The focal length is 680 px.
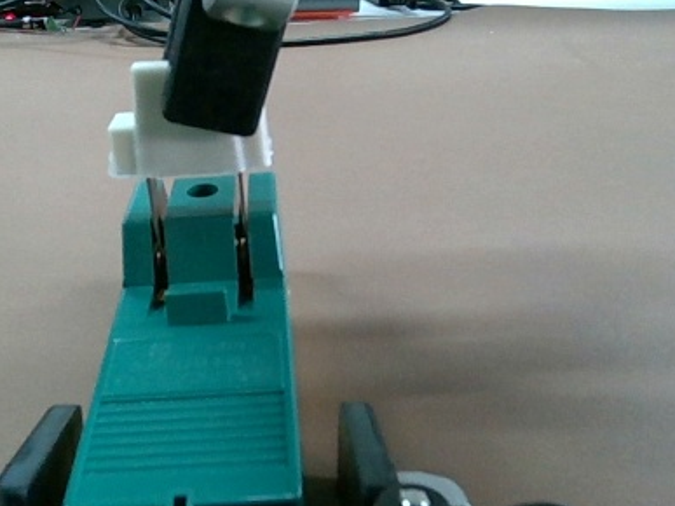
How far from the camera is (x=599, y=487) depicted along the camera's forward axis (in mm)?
161

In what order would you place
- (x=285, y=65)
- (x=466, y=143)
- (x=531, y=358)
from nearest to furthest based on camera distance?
1. (x=531, y=358)
2. (x=466, y=143)
3. (x=285, y=65)

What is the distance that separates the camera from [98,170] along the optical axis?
313mm

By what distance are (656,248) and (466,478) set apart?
13.4cm

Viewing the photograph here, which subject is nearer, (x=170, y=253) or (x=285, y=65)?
(x=170, y=253)

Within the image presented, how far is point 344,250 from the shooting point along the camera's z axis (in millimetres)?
250

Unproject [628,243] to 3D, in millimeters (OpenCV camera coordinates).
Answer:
(104, -4, 256)

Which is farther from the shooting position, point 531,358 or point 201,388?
point 531,358

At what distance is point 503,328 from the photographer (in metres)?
0.21

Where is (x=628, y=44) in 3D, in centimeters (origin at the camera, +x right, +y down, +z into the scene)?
(20.6, -14.9, 49.5)

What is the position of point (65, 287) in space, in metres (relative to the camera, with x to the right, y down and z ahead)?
(-0.095, 0.012, 0.228)

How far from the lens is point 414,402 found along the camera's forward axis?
18.4 cm

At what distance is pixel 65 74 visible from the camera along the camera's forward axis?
0.45 meters

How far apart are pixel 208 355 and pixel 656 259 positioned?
17.0 centimetres

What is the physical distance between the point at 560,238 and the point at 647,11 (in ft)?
1.41

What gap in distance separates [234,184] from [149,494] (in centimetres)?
9.1

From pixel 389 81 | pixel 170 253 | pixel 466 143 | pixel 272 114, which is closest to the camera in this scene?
pixel 170 253

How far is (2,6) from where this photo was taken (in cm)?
56.8

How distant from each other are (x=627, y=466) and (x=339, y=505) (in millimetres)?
68

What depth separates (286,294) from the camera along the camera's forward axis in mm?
172

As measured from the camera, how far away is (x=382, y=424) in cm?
17.6

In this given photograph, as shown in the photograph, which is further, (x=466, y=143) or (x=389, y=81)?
(x=389, y=81)

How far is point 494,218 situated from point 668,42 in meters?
0.32
